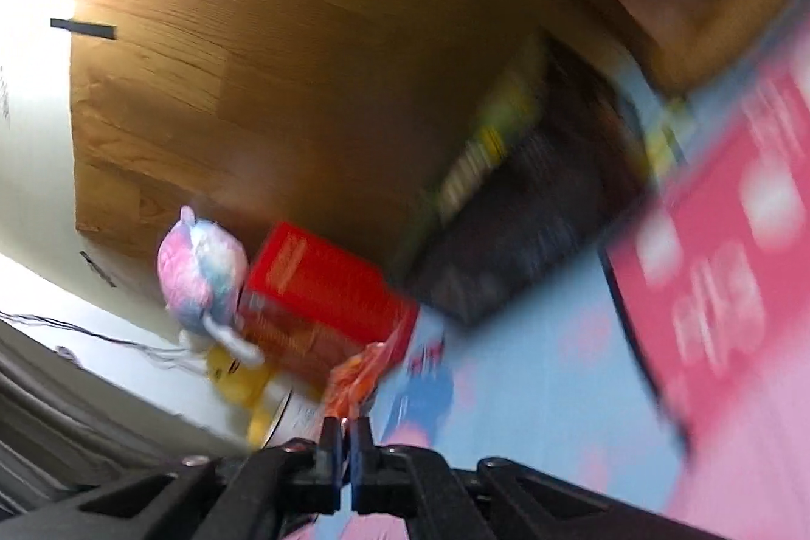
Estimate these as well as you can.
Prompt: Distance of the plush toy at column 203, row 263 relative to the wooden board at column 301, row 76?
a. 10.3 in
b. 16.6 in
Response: a. 10.3 in

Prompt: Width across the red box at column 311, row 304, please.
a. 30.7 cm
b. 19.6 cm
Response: b. 19.6 cm

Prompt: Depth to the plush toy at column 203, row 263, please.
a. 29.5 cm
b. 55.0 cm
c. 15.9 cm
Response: b. 55.0 cm

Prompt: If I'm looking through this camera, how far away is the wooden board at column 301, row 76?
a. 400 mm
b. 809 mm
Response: a. 400 mm

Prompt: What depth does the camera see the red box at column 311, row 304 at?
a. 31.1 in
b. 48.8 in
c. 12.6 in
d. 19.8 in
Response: d. 19.8 in

